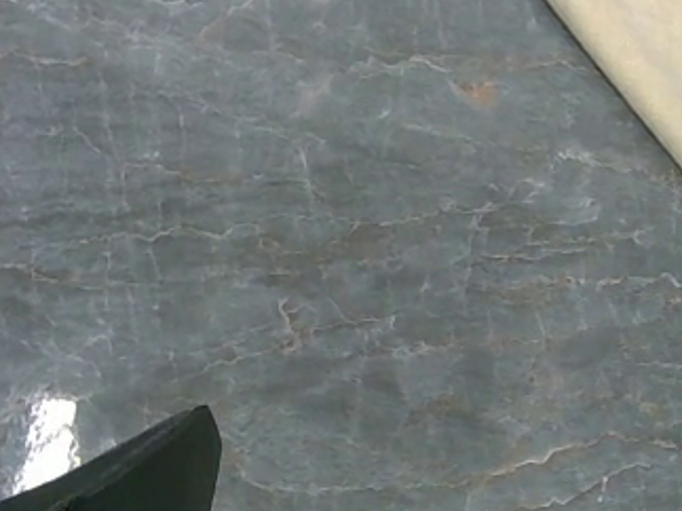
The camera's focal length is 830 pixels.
Q1. Given the surface at 655,226 and the surface at 3,81, return the one closer to the camera.
A1. The surface at 3,81.

Q2. Estimate depth: the surface at 357,7.
A2. 38.4 cm.

Q3. Estimate the distance between the camera and the surface at 602,402.
A3. 37.9 cm.

Q4. Tell me how far it is between the surface at 357,7 and the surface at 655,226.
A4. 17.8 cm.

Q5. Can you tell if the surface at 55,77 is more than 20 cm away from the camera?
A5. Yes.

Q6. If I'm looking through this camera, how far away is the surface at 302,68?
A6. 37.4 cm.

Q7. How far are the surface at 22,169 and the surface at 55,77 from each other?
A7. 4.0 cm.

Q8. How far away does the surface at 22,169 sit from the point where this was shot?
A8. 34.2 cm.

